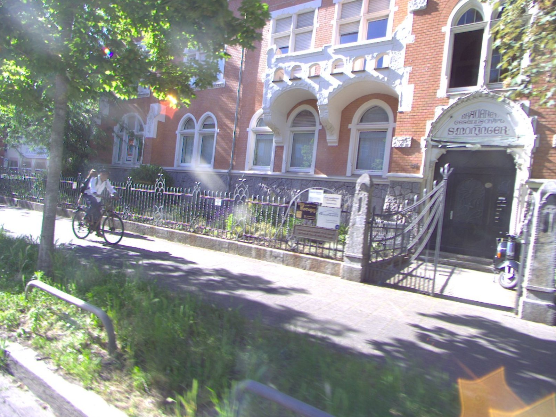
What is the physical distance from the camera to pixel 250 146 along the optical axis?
615 inches

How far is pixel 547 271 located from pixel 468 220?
5.52 metres

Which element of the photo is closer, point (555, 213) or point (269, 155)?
point (555, 213)

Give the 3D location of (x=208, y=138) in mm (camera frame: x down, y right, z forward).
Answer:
(-3456, -3563, 17721)

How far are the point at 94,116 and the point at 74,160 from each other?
3.42 m

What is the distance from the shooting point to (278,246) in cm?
800

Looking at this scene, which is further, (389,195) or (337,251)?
(389,195)

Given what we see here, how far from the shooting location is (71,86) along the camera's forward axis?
4.98 metres

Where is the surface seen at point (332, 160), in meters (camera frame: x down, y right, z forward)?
(-1.79, 2.09, 13.27)

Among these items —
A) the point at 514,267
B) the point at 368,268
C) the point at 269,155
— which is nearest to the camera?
the point at 368,268

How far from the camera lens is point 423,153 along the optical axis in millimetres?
10319

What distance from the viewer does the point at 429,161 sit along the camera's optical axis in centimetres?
1024

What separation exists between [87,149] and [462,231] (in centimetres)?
1907

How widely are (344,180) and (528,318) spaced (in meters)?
8.52

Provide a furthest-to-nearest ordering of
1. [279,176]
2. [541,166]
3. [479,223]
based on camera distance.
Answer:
[279,176], [479,223], [541,166]

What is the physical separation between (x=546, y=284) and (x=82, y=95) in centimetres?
719

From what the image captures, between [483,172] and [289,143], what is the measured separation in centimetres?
737

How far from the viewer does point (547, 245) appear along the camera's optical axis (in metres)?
4.78

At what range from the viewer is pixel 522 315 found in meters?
4.87

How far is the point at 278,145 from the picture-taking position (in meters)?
14.6

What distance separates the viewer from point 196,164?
17477 mm

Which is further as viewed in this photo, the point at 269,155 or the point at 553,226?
the point at 269,155

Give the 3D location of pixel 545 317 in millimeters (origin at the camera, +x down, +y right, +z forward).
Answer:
(1470, 3754, 4730)
